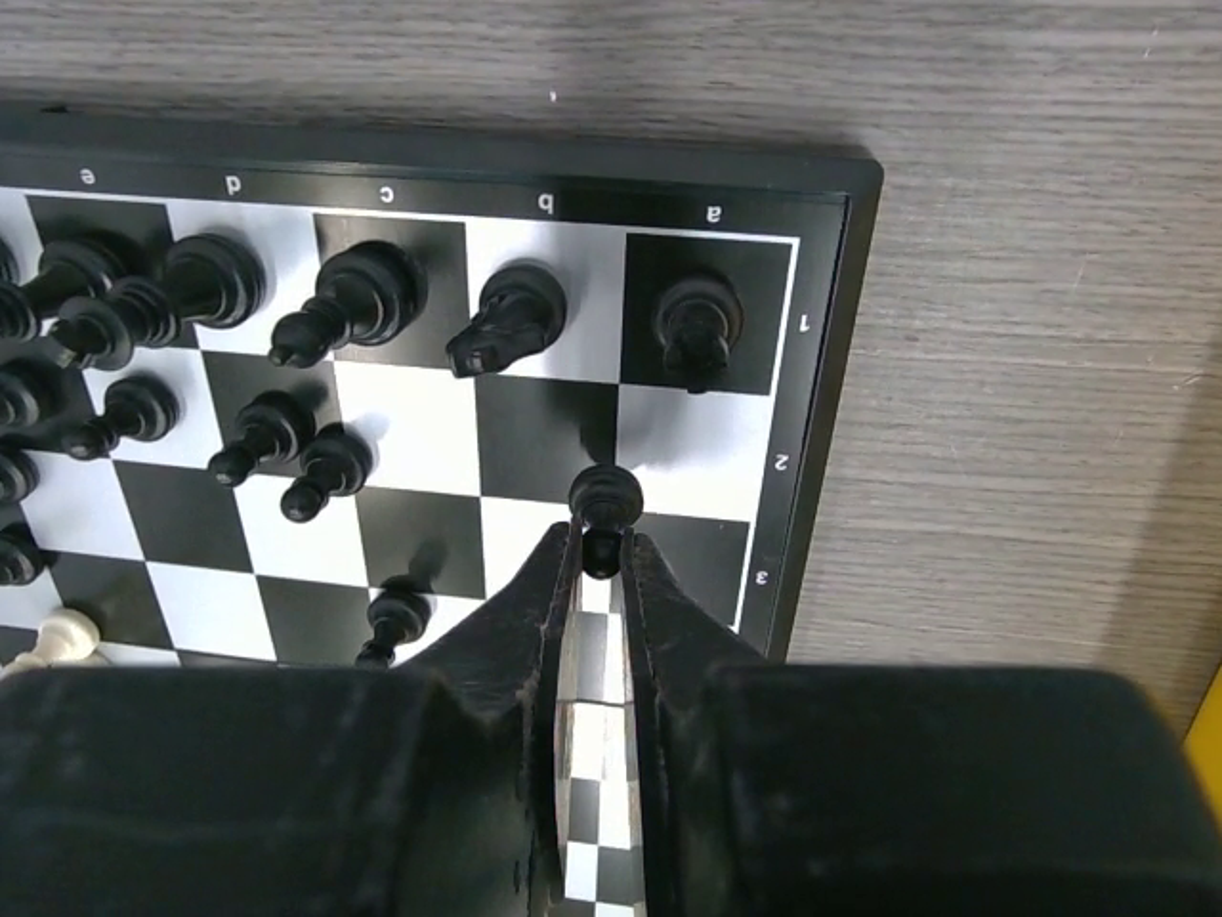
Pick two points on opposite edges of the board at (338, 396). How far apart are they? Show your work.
Real size ~ 17.9 cm
Edges: (59, 386), (834, 416)
Apparent size = sqrt((834 - 59)**2 + (416 - 386)**2) = 776 px
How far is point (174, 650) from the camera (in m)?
0.216
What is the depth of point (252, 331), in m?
0.162
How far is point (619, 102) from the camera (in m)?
0.147
